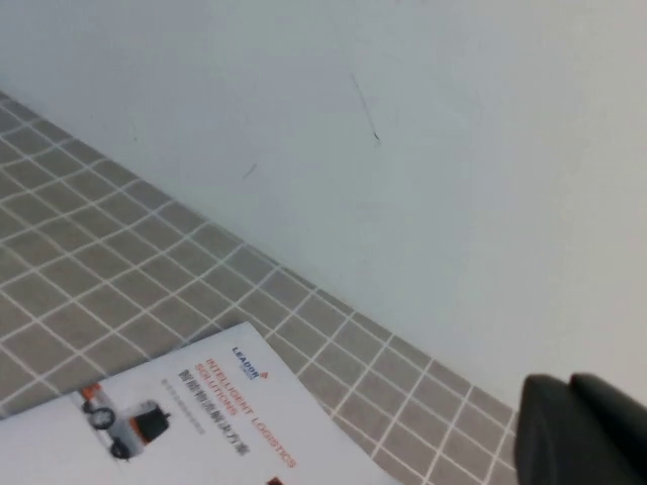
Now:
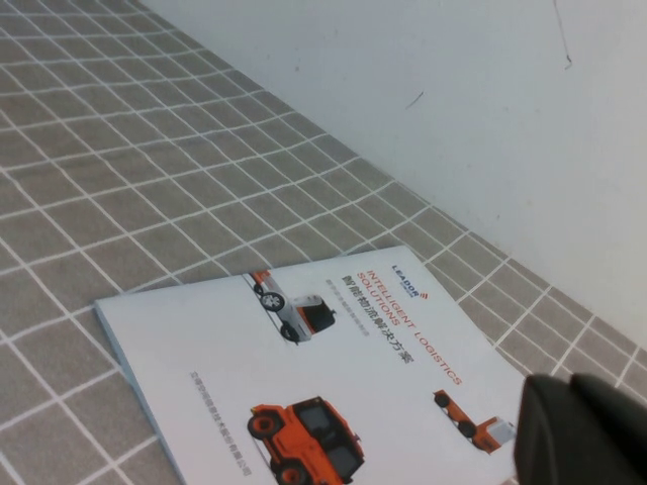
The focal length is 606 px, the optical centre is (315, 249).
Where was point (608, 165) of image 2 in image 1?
[424, 231]
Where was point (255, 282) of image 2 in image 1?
[84, 399]
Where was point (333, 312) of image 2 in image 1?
[167, 415]
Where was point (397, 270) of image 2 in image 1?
[238, 352]
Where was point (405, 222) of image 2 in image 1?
[253, 291]
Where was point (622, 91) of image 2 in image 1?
[427, 168]
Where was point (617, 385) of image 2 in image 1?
[447, 430]
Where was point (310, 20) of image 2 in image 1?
[143, 93]
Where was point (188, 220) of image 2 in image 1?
[16, 337]
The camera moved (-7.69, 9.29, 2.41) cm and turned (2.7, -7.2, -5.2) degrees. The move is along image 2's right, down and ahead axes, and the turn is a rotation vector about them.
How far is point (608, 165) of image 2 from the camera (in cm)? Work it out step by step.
In image 1: (424, 231)
Lens distortion: small
Corrected for the turn = (424, 231) rotated by (-2.7, 7.2, 5.2) degrees = (505, 273)
Shift in y = 273 - 165 = 108 px
Pixels from centre = 273 - 249 = 24 px
Depth = (focal length * move down - pixels from centre * move ahead) / shift = (606 * 9.29 - 24 * 2.41) / 108 = (5629.74 - 57.84) / 108 = 5571.9 / 108 = 51.6 cm
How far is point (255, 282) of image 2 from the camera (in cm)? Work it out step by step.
In image 1: (84, 399)
Lens distortion: small
Corrected for the turn = (84, 399) rotated by (-2.7, 7.2, 5.2) degrees = (152, 405)
Shift in y = 405 - 282 = 123 px
Pixels from centre = 405 - 249 = 156 px
Depth = (focal length * move down - pixels from centre * move ahead) / shift = (606 * 9.29 - 156 * 2.41) / 123 = (5629.74 - 375.96) / 123 = 5253.78 / 123 = 42.7 cm
